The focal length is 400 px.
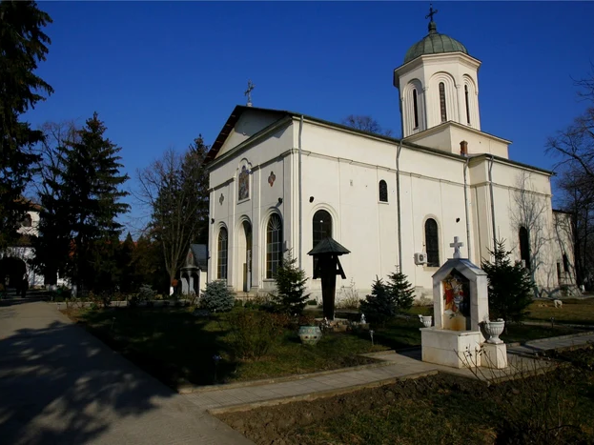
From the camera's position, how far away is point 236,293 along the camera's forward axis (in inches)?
912

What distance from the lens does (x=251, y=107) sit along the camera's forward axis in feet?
81.1

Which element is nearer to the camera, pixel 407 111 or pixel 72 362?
pixel 72 362

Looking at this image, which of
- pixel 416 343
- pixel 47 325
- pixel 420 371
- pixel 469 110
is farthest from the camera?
pixel 469 110

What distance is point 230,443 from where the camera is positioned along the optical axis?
4.18m

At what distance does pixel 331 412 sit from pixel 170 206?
3534 centimetres

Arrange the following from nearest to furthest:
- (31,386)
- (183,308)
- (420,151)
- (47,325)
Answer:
1. (31,386)
2. (47,325)
3. (183,308)
4. (420,151)

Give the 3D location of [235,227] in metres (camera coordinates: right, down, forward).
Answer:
(-3.94, 0.30, 25.56)

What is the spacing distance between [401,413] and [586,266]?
51067mm

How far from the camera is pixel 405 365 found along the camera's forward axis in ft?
26.1

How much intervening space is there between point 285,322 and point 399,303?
6413mm

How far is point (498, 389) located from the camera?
6.16m

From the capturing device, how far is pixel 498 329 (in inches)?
299

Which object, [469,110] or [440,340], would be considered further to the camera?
[469,110]

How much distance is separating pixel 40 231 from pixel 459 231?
28448 millimetres

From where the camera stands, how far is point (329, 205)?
21347 mm

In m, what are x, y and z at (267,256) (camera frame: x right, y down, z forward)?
(-1.64, 1.89, 22.24)

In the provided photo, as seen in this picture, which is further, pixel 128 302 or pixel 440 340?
pixel 128 302

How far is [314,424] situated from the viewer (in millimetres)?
4813

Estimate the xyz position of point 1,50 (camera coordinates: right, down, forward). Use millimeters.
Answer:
(-13431, -7795, 18118)

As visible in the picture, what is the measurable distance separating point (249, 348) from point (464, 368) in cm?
421

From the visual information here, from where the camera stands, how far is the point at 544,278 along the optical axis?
102 feet

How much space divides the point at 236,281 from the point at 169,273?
14.7 meters
